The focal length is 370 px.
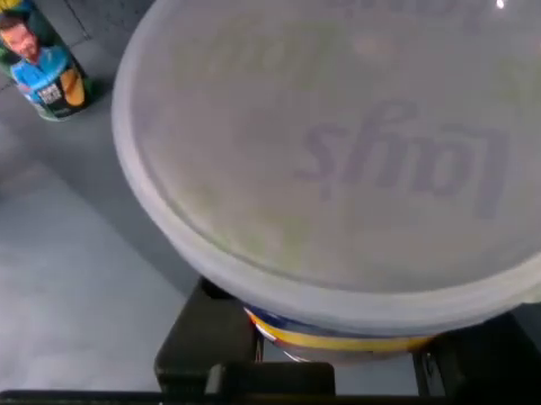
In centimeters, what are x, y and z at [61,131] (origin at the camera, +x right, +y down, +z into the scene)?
(-22.2, -7.6, 41.0)

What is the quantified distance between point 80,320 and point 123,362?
2.06 inches

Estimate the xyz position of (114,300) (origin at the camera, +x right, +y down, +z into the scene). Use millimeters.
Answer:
(-120, 76, 294)

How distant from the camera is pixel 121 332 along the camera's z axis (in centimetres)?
28.0

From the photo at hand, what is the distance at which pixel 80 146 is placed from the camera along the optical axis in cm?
39.2

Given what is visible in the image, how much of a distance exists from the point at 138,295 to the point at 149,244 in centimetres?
4.3

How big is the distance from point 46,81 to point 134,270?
227 mm

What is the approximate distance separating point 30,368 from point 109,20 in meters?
0.359

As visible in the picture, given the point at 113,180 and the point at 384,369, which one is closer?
the point at 384,369

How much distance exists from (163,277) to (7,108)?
312mm

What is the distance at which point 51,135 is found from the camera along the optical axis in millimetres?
409

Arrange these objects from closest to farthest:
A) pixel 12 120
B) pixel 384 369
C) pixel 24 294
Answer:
pixel 384 369
pixel 24 294
pixel 12 120

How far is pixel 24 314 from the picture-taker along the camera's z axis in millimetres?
303

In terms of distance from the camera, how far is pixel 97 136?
394 millimetres

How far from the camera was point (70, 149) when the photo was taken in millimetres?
392

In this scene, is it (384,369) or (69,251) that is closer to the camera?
(384,369)

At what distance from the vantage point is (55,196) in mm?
361

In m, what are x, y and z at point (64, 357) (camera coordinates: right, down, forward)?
(-0.149, 0.113, 0.278)

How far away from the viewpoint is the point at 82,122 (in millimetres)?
411

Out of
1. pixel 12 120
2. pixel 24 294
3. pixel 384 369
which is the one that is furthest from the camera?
pixel 12 120

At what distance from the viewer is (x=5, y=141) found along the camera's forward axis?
1.359 feet

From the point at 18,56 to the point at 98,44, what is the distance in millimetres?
141
